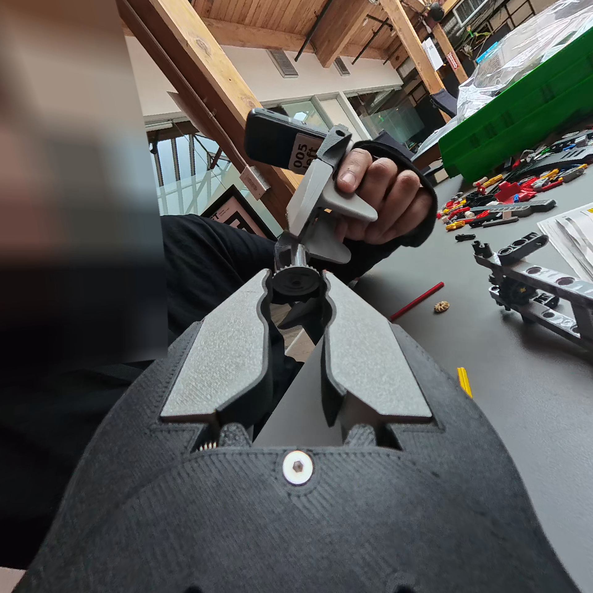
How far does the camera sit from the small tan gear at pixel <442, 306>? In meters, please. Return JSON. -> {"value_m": 0.224}
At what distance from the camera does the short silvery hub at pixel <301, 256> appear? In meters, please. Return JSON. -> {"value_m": 0.142}
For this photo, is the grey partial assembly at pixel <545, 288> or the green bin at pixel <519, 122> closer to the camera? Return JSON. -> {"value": "grey partial assembly"}
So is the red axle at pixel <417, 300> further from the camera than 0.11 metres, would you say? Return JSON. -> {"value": true}
